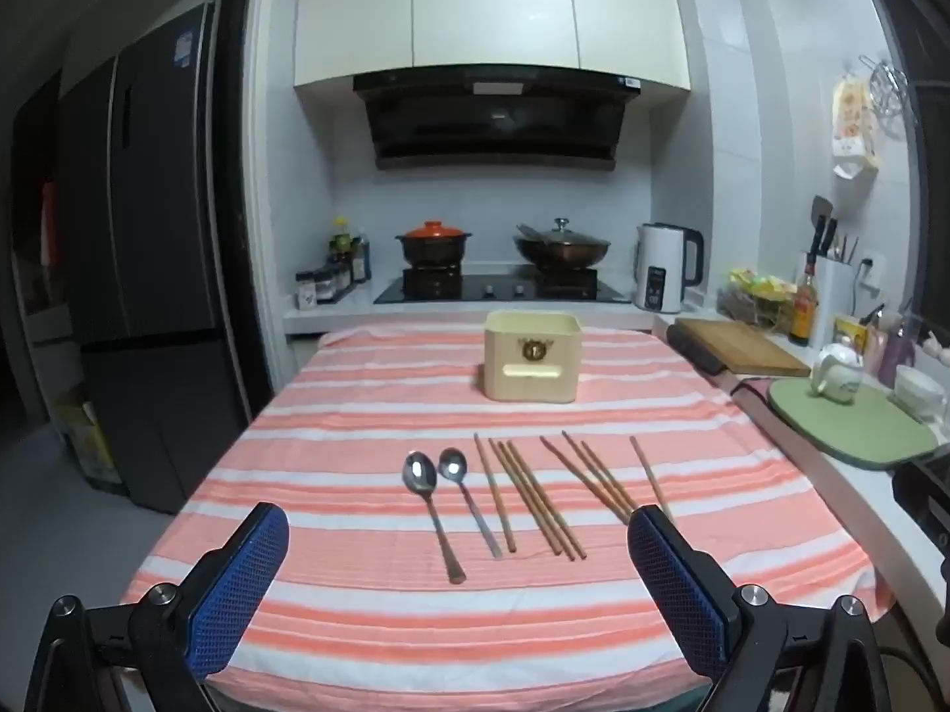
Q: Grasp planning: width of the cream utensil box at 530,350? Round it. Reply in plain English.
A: Roughly 16 centimetres.
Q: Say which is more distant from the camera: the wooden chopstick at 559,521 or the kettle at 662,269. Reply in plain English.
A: I think the kettle.
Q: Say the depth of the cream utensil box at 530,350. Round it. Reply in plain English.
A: About 64 centimetres from the camera.
